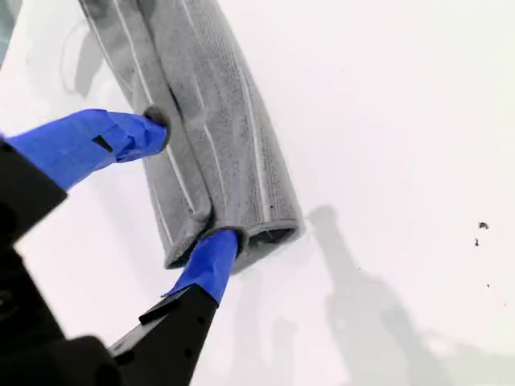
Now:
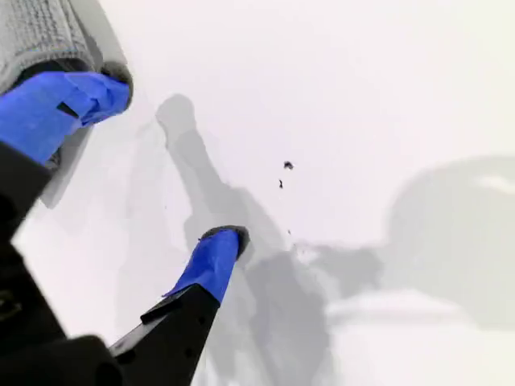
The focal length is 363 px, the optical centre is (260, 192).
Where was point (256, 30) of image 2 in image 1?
[427, 139]
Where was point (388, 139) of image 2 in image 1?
out of view
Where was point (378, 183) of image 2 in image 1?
out of view
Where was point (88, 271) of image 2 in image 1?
[259, 346]
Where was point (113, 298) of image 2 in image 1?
[285, 372]
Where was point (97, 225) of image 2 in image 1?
[272, 302]
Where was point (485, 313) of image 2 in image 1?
out of view
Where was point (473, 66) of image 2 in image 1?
out of view
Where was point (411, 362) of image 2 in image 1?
out of view
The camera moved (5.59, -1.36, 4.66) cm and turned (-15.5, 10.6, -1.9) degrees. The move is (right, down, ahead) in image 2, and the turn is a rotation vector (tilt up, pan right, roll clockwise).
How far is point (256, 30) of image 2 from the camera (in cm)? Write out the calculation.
Match in image 1: (427, 139)
Lens distortion: small
Without the rotation = (427, 139) rotated by (15.5, -10.6, 1.9) degrees = (363, 44)
Parallax in x = 363 − 256 = 107 px
Pixels from centre = 363 − 260 = 103 px
Depth = (focal length × move right − pixels from centre × move ahead) ÷ parallax = (363 × 5.59 − 103 × 4.66) ÷ 107 = (2029.17 − 479.98) ÷ 107 = 1549.19 ÷ 107 = 14.5 cm
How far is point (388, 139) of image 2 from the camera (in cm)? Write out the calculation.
Match in image 1: out of view, so can't triangulate
Depth by eye ≈ 13.2 cm
